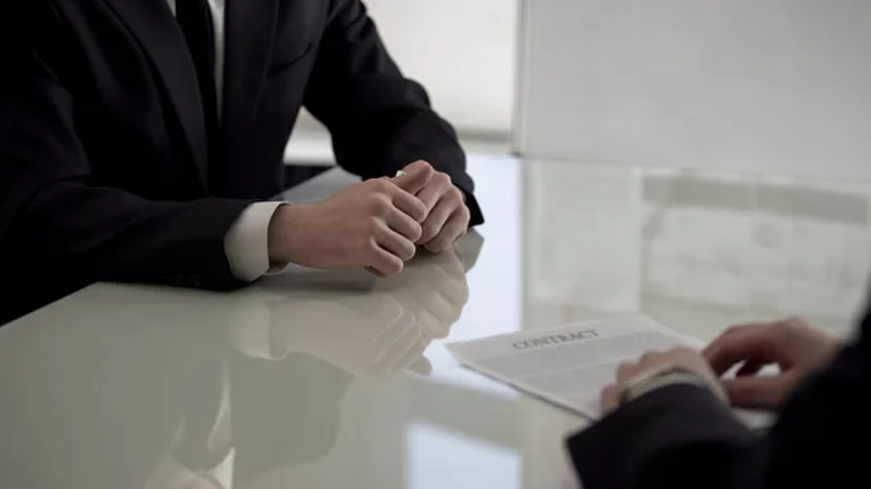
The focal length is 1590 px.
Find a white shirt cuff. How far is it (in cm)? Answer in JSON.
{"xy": [251, 243], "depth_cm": 155.8}
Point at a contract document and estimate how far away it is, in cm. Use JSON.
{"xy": [569, 359], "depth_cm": 137.5}
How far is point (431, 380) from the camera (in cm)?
134.3
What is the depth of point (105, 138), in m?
1.732
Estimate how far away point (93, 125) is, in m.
1.712
